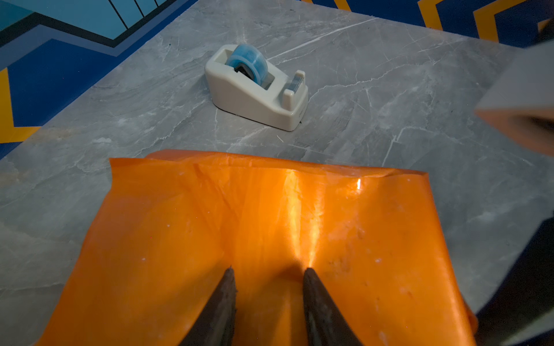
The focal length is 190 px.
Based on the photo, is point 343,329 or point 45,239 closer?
point 343,329

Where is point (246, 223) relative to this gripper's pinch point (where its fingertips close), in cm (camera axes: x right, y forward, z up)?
(-1.4, 1.4, 2.2)

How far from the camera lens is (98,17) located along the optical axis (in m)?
0.290

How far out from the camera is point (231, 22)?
13.51 inches

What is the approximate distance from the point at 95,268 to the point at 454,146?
31.3 centimetres

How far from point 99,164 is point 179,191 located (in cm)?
17.9

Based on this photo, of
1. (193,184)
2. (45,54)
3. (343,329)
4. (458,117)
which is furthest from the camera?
(45,54)

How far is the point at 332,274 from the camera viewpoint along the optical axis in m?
0.100

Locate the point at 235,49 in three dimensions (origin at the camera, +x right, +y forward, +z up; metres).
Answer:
(-0.038, 0.207, 0.120)

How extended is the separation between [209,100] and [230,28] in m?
0.159

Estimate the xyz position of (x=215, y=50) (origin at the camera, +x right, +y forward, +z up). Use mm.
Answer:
(-88, 309, 178)

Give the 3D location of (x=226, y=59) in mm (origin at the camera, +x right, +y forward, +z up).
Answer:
(-53, 227, 120)

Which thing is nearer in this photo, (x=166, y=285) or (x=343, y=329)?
(x=343, y=329)

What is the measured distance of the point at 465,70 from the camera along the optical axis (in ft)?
0.838

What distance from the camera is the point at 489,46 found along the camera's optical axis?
10.73 inches

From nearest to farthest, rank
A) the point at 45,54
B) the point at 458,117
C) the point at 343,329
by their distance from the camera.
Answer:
the point at 343,329, the point at 458,117, the point at 45,54

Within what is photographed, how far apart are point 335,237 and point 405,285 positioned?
0.115 ft

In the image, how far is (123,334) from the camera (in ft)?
0.281

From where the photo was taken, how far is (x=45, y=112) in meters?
0.271

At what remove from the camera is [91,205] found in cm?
20.2

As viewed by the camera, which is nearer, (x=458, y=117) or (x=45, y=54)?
(x=458, y=117)

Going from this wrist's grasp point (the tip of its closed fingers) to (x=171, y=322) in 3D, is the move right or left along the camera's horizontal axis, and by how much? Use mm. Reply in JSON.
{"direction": "left", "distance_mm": 45}

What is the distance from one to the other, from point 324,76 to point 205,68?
15.6cm

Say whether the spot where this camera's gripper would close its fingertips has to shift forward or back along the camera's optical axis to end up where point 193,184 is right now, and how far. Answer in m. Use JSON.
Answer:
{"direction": "forward", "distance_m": 0.024}

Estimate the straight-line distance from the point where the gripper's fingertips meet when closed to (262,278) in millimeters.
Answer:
7

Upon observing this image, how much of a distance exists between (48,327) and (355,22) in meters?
0.444

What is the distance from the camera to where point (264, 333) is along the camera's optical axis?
87 mm
